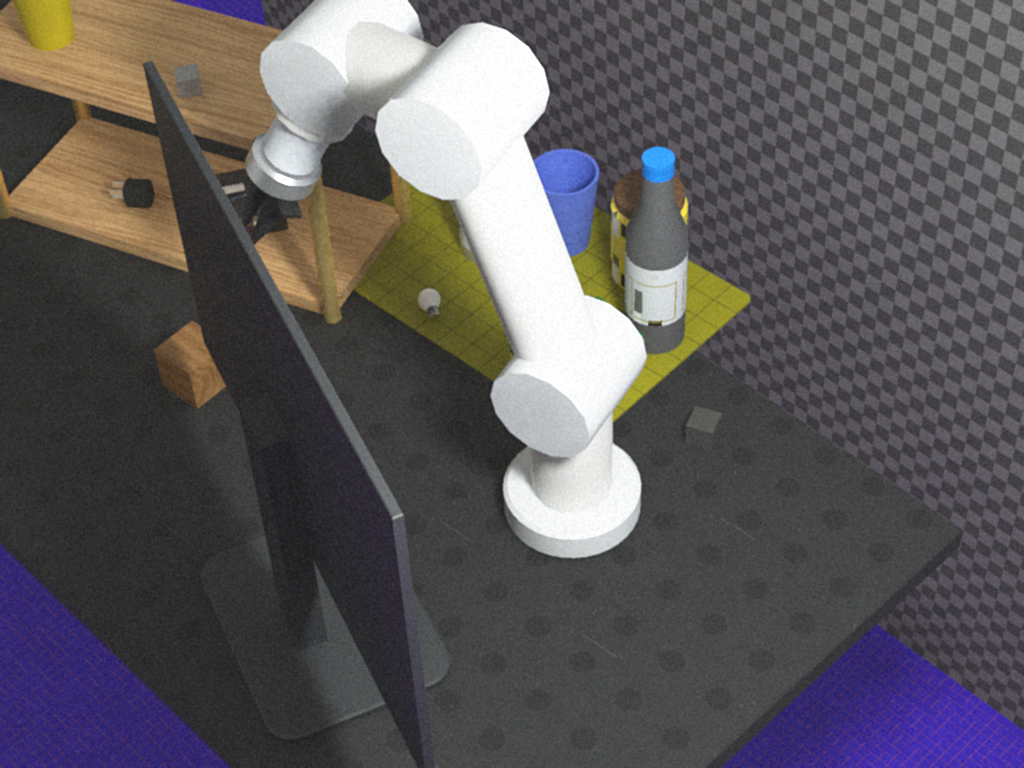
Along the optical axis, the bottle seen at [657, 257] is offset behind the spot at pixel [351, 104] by 0.25 metres.
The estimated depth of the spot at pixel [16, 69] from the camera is 1.97 metres.
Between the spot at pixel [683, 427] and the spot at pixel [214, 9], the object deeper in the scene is the spot at pixel [214, 9].
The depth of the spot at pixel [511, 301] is 1.63 metres.
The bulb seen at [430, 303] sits 2.01 metres from the camera.
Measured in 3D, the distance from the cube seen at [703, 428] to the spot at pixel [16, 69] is 0.77 metres.
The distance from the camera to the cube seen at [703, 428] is 1.87 metres.
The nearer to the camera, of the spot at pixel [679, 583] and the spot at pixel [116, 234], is the spot at pixel [679, 583].
